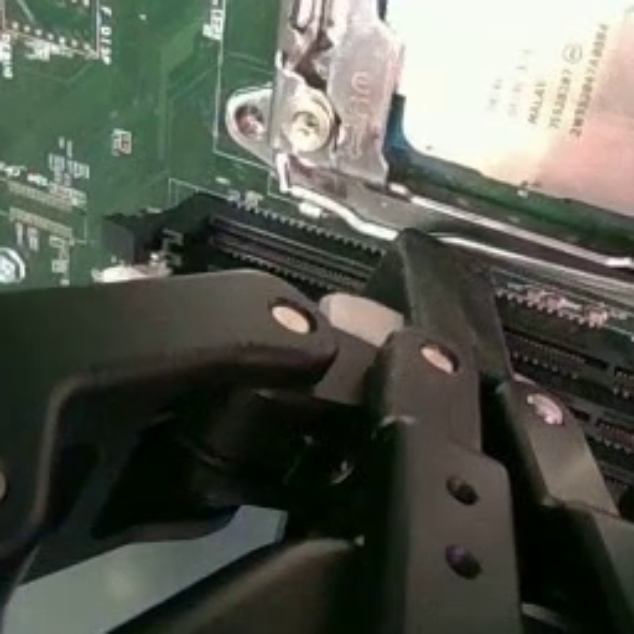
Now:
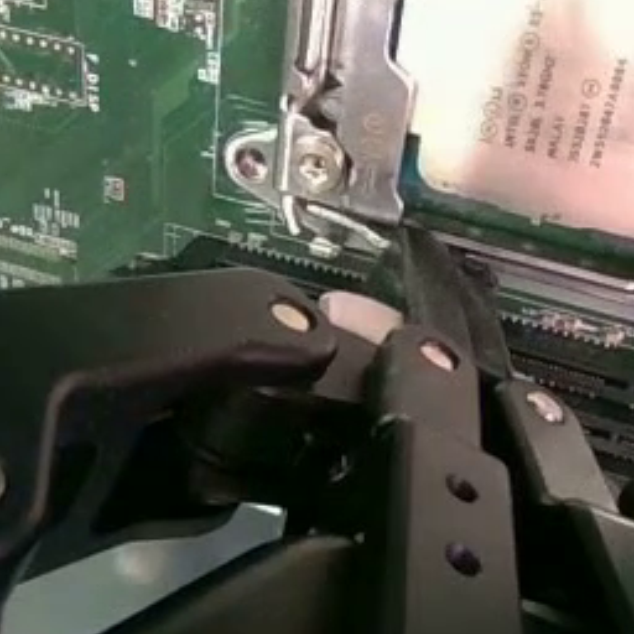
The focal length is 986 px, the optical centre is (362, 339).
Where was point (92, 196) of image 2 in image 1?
[102, 148]
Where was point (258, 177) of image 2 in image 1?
[256, 135]
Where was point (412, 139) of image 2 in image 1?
[398, 100]
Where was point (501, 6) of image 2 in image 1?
out of view
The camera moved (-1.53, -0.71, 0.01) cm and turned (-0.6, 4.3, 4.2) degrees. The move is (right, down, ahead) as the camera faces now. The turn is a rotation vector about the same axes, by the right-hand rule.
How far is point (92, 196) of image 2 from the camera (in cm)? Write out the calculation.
Same point in image 1: (102, 148)
Lens distortion: small
Without the rotation = (102, 148) rotated by (0.6, -4.3, -4.2) degrees = (6, 155)
Disparity in x = 6 - 92 = -86 px
Pixels from centre = 6 - 362 = -356 px
Depth = (focal length * move right - pixels from centre * move ahead) / disparity = (986 * (-1.53) - (-356) * 0.01) / (-86) = (-1508.58 - (-3.56)) / (-86) = -1505.02 / (-86) = 17.5 cm
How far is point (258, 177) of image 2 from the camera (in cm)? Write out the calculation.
Same point in image 1: (256, 135)
Lens distortion: small
Without the rotation = (256, 135) rotated by (0.6, -4.3, -4.2) degrees = (165, 133)
Disparity in x = 165 - 258 = -93 px
Pixels from centre = 165 - 362 = -197 px
Depth = (focal length * move right - pixels from centre * move ahead) / disparity = (986 * (-1.53) - (-197) * 0.01) / (-93) = (-1508.58 - (-1.97)) / (-93) = -1506.61 / (-93) = 16.2 cm
